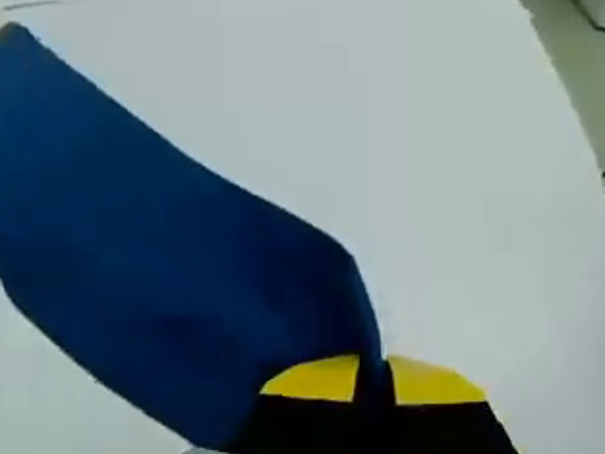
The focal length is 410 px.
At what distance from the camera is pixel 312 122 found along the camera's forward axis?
21.1 centimetres

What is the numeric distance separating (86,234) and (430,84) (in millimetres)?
209

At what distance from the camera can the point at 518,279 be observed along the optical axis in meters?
0.156

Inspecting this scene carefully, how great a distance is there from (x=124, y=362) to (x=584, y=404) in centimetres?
17.5

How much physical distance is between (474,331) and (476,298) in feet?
0.048

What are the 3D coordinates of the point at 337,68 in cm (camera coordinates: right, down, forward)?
(2.0, -9.7, 23.9)

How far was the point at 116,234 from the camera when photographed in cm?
16.9

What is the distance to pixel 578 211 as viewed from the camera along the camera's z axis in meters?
0.174

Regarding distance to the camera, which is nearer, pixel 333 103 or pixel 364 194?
pixel 364 194

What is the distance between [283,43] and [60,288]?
20.4cm

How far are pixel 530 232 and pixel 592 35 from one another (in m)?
2.510

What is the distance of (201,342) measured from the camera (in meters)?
0.141

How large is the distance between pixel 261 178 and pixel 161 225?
0.052 meters

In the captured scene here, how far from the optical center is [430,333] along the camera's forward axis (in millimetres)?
146

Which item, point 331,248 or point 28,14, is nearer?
point 331,248

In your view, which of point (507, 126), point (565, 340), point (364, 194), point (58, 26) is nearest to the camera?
point (565, 340)

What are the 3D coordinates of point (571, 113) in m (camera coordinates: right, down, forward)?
(0.174, -0.071, 0.218)

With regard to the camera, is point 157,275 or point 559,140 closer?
point 157,275

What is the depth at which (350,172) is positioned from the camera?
0.191 meters

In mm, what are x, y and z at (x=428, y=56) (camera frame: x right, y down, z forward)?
(83, -114, 248)

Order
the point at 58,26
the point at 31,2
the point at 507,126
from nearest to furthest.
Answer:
1. the point at 507,126
2. the point at 58,26
3. the point at 31,2

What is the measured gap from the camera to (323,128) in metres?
0.209

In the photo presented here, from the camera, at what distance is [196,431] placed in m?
0.124
